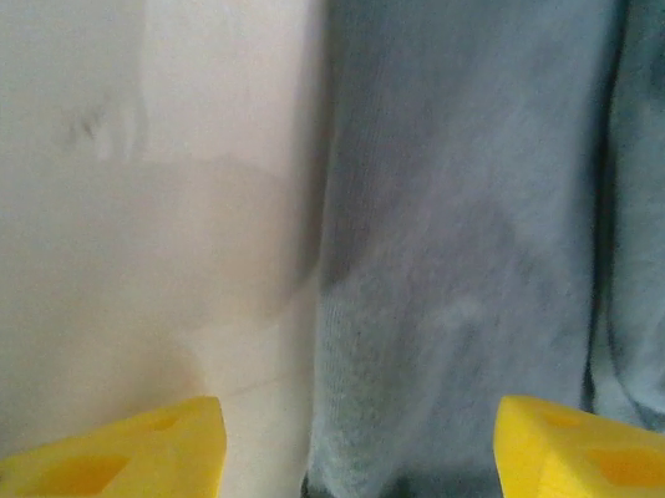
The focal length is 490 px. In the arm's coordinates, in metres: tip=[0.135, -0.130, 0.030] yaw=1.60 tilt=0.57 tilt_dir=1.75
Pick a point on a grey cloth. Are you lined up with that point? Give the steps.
Grey cloth: at (480, 51)
Going straight down, the gripper lands at: (329, 387)
Error right in the image ≈ 0.037 m
Error up in the image ≈ 0.066 m
Image right, in the arm's axes = (cos(yaw), sin(yaw)) = (cos(1.60), sin(1.60)) = (-0.029, 1.000)
Image up, in the arm's axes = (-sin(yaw), cos(yaw)) = (-1.000, -0.029)
Move = error right · image right + error up · image up = 0.037 · (-0.029, 1.000) + 0.066 · (-1.000, -0.029) = (-0.067, 0.035) m
New position = tip + move = (0.135, -0.130) + (-0.067, 0.035) = (0.068, -0.095) m
Length of the move = √((-0.067)² + 0.035²) = 0.076 m
Lined up (within 0.02 m)? 0.076 ≥ 0.02, so no
